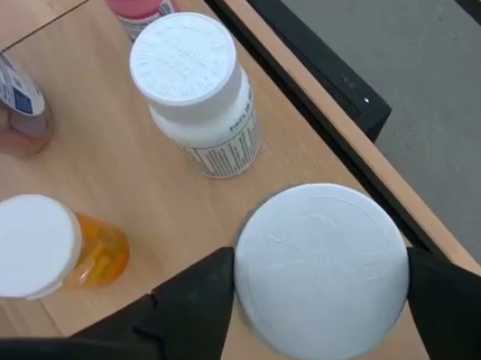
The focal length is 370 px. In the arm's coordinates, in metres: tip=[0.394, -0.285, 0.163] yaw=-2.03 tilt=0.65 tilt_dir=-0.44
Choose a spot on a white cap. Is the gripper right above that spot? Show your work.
White cap: at (321, 270)
Going straight down, the gripper lands at: (323, 260)
Gap right in the picture ≈ -0.002 m
Gap up in the picture ≈ -0.004 m
Picture right, in the arm's axes = (cos(yaw), sin(yaw)) = (cos(-2.03), sin(-2.03)) = (-0.443, -0.896)
Picture up, in the arm's axes = (-sin(yaw), cos(yaw)) = (0.896, -0.443)
Move = gap right × picture right + gap up × picture up = -0.002 × (-0.443, -0.896) + (-0.004) × (0.896, -0.443) = (-0.003, 0.004) m
Goal = tip + move = (0.394, -0.285) + (-0.003, 0.004) = (0.391, -0.281) m
Length of the move = √((-0.003)² + 0.004²) = 0.005 m
Lined up (within 0.02 m)? 0.005 < 0.02, so yes
